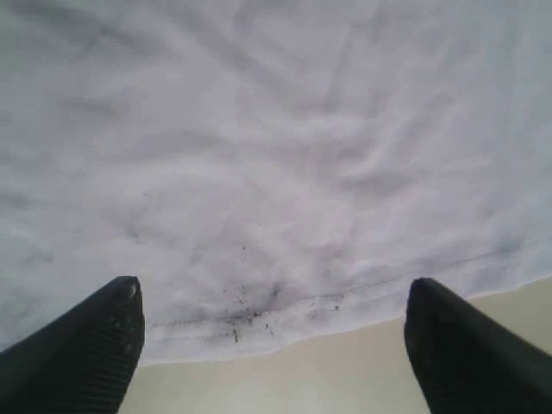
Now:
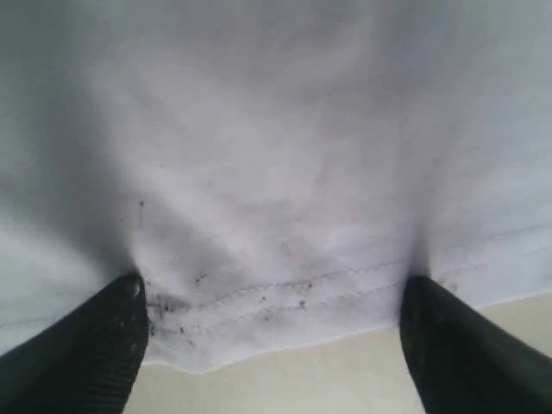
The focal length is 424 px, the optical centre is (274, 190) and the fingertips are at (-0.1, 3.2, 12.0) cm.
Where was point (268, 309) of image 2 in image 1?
[315, 311]
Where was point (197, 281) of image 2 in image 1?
[274, 294]
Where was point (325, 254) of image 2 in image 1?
[352, 277]
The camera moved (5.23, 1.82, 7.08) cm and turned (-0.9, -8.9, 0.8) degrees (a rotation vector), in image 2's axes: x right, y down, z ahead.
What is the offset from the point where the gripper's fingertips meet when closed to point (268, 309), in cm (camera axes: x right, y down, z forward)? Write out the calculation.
Same point in image 1: (315, 311)
Lens distortion: small
Corrected for the turn = (315, 311) rotated by (0.9, 8.9, -0.8) degrees = (384, 306)
Parallax in x = 384 − 268 = 116 px
Pixels from centre = 384 − 274 = 110 px
Depth = (focal length × move right − pixels from centre × move ahead) / parallax = (424 × 5.23 − 110 × 7.08) / 116 = (2217.52 − 778.8) / 116 = 1438.72 / 116 = 12.4 cm
Right of the camera = (x − centre x) × depth / focal length = (268 − 274) × 12.4 / 424 = -0.2 cm
Down from the camera = (y − centre y) × depth / focal length = (309 − 190) × 12.4 / 424 = 3.5 cm
Offset = (right, down, depth) − fingertips = (-0.2, 3.5, 12.4) − (-0.1, 3.2, 12.0) = (-0.1, 0.3, 0.4) cm
Between the fingers? yes
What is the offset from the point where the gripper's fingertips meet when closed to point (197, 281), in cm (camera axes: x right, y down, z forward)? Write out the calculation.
Same point in image 1: (274, 294)
Lens distortion: small
Corrected for the turn = (274, 294) rotated by (0.9, 8.9, -0.8) degrees = (342, 288)
Parallax in x = 342 − 197 = 145 px
Pixels from centre = 342 − 274 = 68 px
Depth = (focal length × move right − pixels from centre × move ahead) / parallax = (424 × 5.23 − 68 × 7.08) / 145 = (2217.52 − 481.44) / 145 = 1736.08 / 145 = 12.0 cm
Right of the camera = (x − centre x) × depth / focal length = (197 − 274) × 12.0 / 424 = -2.2 cm
Down from the camera = (y − centre y) × depth / focal length = (281 − 190) × 12.0 / 424 = 2.6 cm
Offset = (right, down, depth) − fingertips = (-2.2, 2.6, 12.0) − (-0.1, 3.2, 12.0) = (-2.1, -0.6, 0.0) cm
Between the fingers? maybe
